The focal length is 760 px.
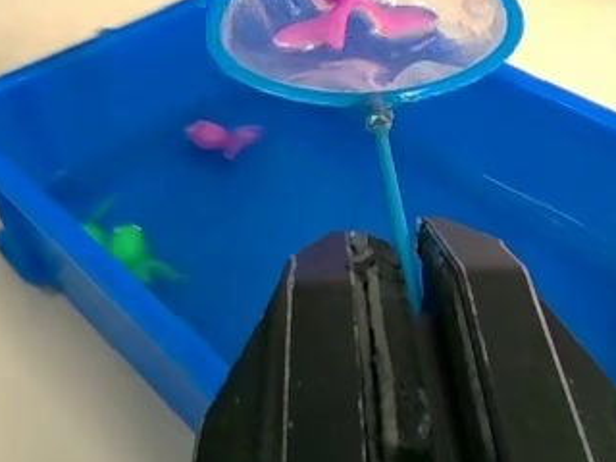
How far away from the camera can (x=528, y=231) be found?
1.079 ft

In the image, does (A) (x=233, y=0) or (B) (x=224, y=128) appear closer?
(A) (x=233, y=0)

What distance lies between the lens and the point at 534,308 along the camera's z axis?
0.224 feet

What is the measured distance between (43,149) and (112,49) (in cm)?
5.5

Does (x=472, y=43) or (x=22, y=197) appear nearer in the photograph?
(x=472, y=43)

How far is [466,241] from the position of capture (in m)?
0.080

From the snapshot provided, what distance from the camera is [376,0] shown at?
188 mm

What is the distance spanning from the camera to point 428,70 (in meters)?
0.171

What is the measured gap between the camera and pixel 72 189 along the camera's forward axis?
35.9 centimetres

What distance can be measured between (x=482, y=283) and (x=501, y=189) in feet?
0.897

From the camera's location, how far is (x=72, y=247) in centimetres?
26.6

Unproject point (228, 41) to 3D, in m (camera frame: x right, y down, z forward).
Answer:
(-0.019, -0.045, 0.180)

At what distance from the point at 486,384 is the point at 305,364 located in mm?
15

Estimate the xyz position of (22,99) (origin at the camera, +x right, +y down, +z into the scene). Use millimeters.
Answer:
(-121, -56, 331)

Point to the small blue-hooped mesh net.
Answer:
[364, 24]

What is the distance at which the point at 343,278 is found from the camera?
2.95 inches

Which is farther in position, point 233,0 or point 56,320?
point 56,320
